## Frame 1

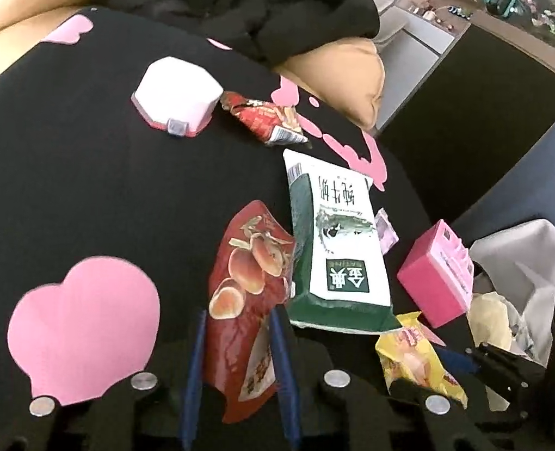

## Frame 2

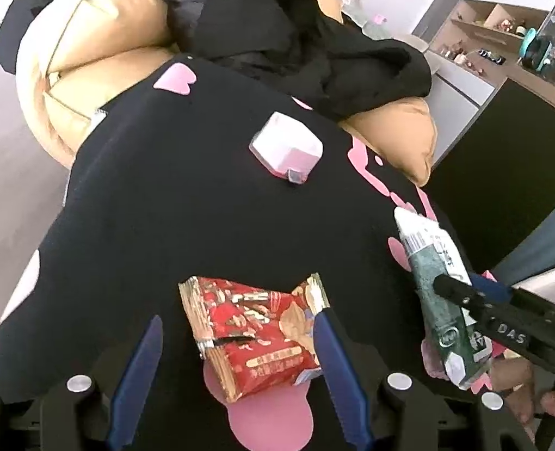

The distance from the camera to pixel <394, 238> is 370 mm.
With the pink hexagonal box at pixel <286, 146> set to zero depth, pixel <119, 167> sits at -90 mm.
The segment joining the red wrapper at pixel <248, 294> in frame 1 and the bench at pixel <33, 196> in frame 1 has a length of 124 mm.
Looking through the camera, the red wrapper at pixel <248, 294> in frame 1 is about 123 mm away.
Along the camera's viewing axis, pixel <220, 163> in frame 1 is 250 mm out.
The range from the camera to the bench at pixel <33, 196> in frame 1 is 140 mm.
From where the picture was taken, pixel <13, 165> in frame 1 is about 140 mm away.
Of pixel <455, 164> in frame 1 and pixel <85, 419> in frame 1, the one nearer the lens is pixel <85, 419> in frame 1.
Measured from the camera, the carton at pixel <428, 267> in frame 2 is 273 mm away.
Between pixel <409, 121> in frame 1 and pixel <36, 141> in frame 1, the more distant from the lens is pixel <409, 121> in frame 1.
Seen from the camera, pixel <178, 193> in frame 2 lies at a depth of 212 mm.
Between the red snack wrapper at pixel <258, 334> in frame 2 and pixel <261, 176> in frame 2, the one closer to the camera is the red snack wrapper at pixel <258, 334> in frame 2.
